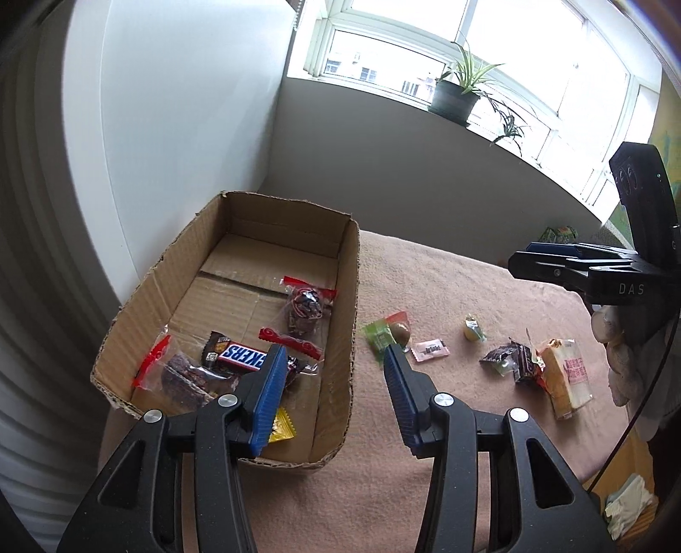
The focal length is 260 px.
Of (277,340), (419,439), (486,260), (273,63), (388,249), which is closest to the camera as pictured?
(419,439)

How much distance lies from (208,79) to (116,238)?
0.715ft

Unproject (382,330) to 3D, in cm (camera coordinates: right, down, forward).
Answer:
(4.6, 4.7, 25.5)

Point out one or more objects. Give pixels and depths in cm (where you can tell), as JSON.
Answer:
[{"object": "chocolate bar", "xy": [240, 356], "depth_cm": 18.3}, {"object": "cardboard box", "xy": [347, 297]}]

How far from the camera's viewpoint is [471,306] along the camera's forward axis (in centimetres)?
33.2

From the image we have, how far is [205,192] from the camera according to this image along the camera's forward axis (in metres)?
0.32

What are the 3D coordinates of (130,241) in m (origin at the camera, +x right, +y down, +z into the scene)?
(-0.178, -0.036, 0.175)

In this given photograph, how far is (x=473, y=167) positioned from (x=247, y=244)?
2.440ft

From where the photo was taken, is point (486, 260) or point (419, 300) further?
point (486, 260)

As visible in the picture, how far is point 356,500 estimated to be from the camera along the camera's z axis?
0.14 metres

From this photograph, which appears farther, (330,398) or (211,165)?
(211,165)

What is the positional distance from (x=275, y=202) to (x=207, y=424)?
26.5 cm

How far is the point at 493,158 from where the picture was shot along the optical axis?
0.66 m

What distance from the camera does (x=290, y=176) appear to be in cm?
73.9

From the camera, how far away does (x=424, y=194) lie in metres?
0.77

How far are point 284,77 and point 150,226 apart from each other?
58.9cm

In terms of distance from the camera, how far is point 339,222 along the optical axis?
296mm

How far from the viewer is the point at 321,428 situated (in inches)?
6.59
